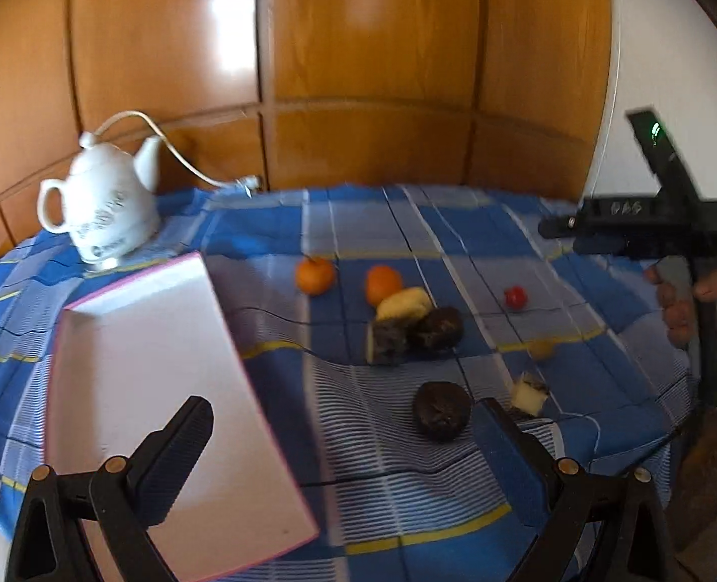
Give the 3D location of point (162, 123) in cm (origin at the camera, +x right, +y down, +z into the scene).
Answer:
(-34.4, -30.8, 41.1)

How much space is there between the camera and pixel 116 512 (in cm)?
3.8

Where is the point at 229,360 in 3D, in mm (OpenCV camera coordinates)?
(-107, 57, 235)

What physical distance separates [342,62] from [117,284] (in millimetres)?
470

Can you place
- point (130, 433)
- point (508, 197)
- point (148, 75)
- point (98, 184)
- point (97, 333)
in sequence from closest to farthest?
1. point (130, 433)
2. point (97, 333)
3. point (98, 184)
4. point (148, 75)
5. point (508, 197)

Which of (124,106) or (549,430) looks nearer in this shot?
(549,430)

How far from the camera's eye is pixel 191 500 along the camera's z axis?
0.144 metres

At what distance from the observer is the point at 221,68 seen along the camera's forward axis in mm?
377

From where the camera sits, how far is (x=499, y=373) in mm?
247

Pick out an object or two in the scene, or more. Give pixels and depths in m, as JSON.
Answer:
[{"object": "white kettle", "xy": [102, 219], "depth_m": 0.300}]

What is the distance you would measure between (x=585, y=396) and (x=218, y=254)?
0.435m

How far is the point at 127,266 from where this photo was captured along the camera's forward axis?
0.337m

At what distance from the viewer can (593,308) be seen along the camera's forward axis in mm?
319

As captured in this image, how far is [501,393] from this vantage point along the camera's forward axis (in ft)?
0.752

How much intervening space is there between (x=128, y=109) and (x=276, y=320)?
0.505 metres

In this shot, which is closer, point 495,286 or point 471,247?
point 495,286

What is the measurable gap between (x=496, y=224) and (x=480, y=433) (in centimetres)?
45.0

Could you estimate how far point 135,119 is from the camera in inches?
15.18
